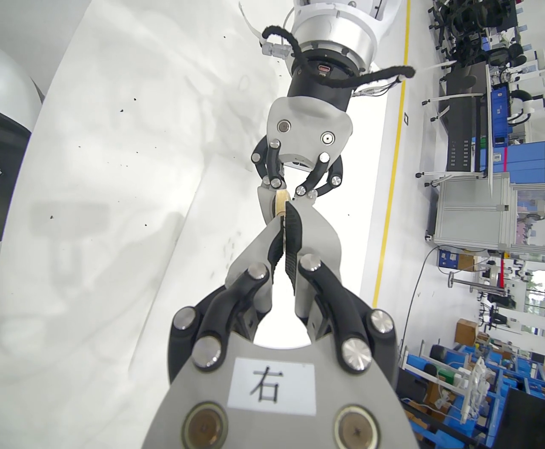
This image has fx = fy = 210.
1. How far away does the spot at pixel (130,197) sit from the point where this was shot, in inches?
9.0 in.
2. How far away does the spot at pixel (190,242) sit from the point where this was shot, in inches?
10.5 in.
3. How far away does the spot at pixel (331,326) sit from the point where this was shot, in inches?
2.8 in.
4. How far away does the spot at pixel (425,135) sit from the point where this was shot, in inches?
112.5 in.
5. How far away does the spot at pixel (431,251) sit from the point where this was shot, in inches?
118.9 in.
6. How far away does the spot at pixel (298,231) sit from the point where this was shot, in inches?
4.1 in.
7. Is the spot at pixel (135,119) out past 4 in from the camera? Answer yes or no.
Yes.
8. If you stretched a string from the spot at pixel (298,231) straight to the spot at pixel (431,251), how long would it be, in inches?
151.2 in.
